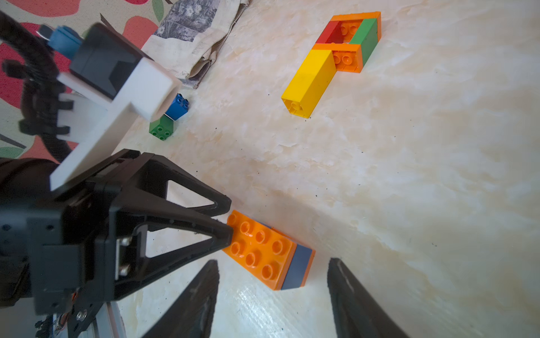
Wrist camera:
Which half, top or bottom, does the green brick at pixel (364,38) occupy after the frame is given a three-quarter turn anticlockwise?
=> Bottom
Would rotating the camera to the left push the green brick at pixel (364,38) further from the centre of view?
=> Yes
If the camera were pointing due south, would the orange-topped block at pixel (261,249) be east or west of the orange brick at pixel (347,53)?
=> East
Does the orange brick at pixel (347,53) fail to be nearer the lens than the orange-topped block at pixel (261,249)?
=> Yes
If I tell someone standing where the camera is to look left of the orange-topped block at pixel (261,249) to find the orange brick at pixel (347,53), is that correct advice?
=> No
